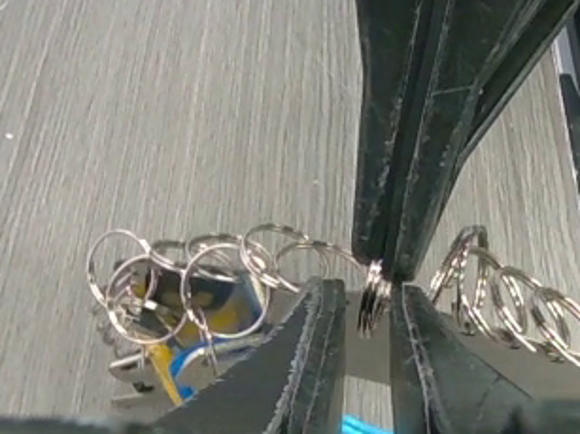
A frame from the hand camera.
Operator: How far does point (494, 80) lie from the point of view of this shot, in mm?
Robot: Around 154 millimetres
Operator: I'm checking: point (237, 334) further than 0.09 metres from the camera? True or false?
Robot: True
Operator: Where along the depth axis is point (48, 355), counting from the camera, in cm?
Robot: Around 32.7 centimetres
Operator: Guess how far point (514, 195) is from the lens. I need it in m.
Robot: Around 0.363 metres
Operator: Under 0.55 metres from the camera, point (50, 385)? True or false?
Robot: True
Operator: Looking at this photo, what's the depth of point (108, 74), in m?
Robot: Around 0.410 metres
